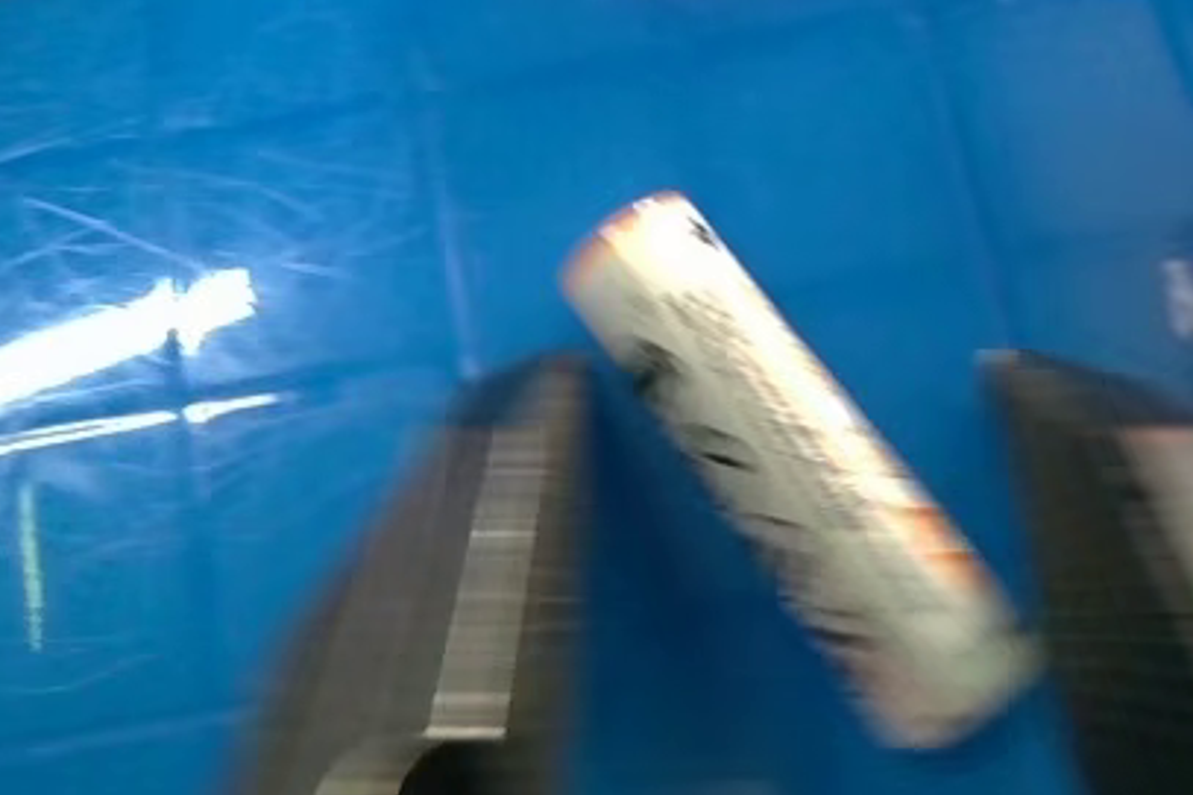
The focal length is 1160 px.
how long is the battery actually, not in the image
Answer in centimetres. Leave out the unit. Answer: 5.3
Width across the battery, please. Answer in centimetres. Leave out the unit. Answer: 1.4
